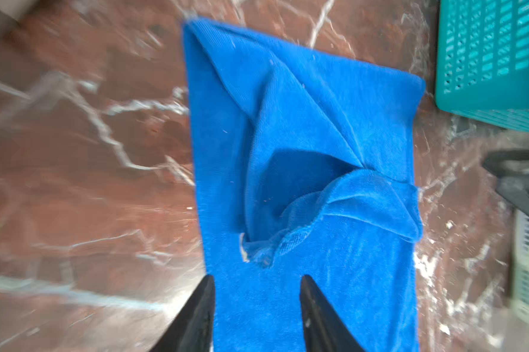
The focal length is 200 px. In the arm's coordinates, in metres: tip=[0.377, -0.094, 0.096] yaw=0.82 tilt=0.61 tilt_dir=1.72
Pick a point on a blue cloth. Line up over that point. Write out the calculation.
Blue cloth: pixel (281, 149)
Spot straight below the gripper: (215, 236)
Offset right in the image ≈ 0.056 m
Offset up in the image ≈ 0.072 m
Image right, in the arm's axes = (cos(yaw), sin(yaw)) = (cos(0.82), sin(0.82)) = (0.682, 0.731)
Image up, in the arm's axes = (-sin(yaw), cos(yaw)) = (-0.731, 0.682)
Move = offset right × image right + offset up × image up = 0.056 × (0.682, 0.731) + 0.072 × (-0.731, 0.682) = (-0.014, 0.090) m
New position = tip + move = (0.377, -0.094) + (-0.014, 0.090) = (0.363, -0.004) m
Distance to move = √((-0.014)² + 0.090²) = 0.091 m
Lined up already (within 0.02 m)? 0.091 ≥ 0.02, so no
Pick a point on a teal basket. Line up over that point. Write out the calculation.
Teal basket: pixel (490, 76)
Spot straight below the gripper: (215, 236)
Offset right in the image ≈ 0.296 m
Offset up in the image ≈ 0.153 m
Image right, in the arm's axes = (cos(yaw), sin(yaw)) = (cos(0.82), sin(0.82)) = (0.682, 0.731)
Image up, in the arm's axes = (-sin(yaw), cos(yaw)) = (-0.731, 0.682)
Move = offset right × image right + offset up × image up = 0.296 × (0.682, 0.731) + 0.153 × (-0.731, 0.682) = (0.090, 0.321) m
New position = tip + move = (0.377, -0.094) + (0.090, 0.321) = (0.467, 0.227) m
Distance to move = √(0.090² + 0.321²) = 0.333 m
Lined up already (within 0.02 m)? 0.333 ≥ 0.02, so no
